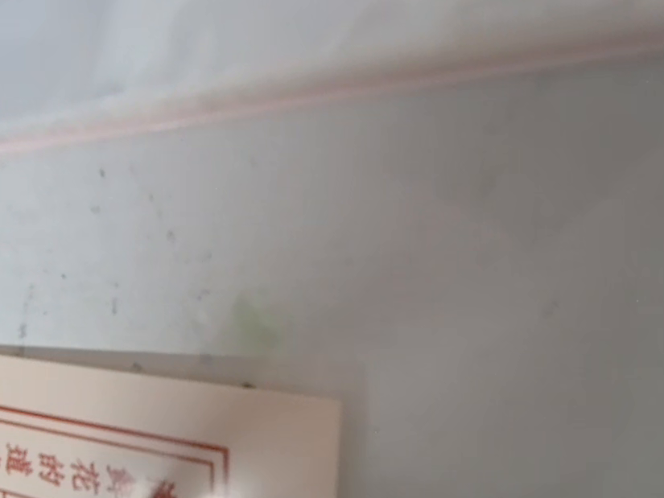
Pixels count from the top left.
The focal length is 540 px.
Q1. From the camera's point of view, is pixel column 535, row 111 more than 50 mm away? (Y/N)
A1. Y.

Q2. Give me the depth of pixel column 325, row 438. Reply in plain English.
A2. The distance between the lens and pixel column 325, row 438 is 88 mm.

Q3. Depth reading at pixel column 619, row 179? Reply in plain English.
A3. Measured from the camera, pixel column 619, row 179 is 78 mm away.

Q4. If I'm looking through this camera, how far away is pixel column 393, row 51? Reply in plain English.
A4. Pixel column 393, row 51 appears at a camera distance of 78 mm.

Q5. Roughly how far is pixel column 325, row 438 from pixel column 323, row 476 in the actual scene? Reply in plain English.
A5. A string stretched from pixel column 325, row 438 to pixel column 323, row 476 would measure 7 mm.

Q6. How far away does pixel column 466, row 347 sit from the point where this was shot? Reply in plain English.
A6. Along the camera's viewing axis, pixel column 466, row 347 is 83 mm out.

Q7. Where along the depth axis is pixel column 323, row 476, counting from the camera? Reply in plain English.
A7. Looking through the camera, pixel column 323, row 476 is about 89 mm away.

